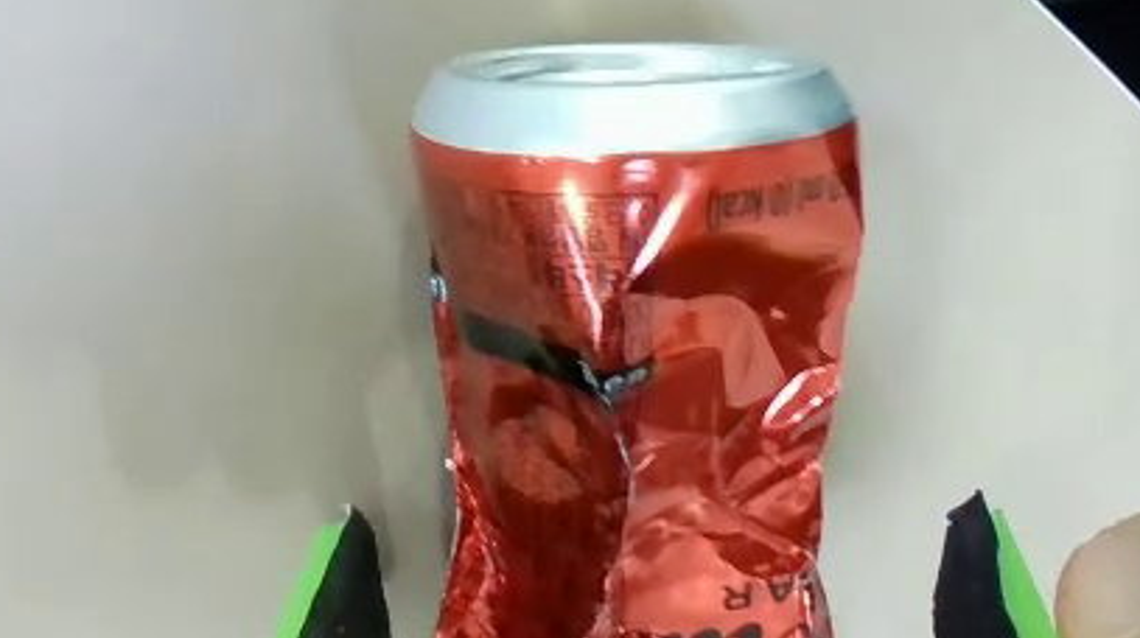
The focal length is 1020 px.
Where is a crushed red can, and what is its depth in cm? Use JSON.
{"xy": [637, 482], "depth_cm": 11.0}
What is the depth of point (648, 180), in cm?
9.5
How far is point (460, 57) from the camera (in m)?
0.135
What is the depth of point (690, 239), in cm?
9.9
